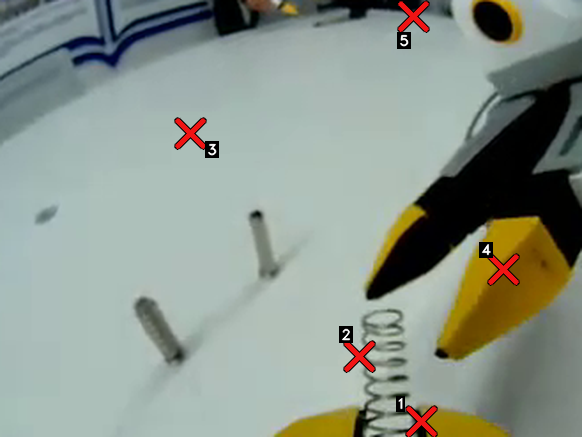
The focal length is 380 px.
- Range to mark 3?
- 54.8 centimetres
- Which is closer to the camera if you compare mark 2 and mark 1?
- mark 1
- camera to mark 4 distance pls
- 9.9 centimetres
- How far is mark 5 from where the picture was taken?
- 137.7 centimetres
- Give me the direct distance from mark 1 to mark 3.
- 52.8 centimetres
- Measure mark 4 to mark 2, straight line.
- 15.4 centimetres
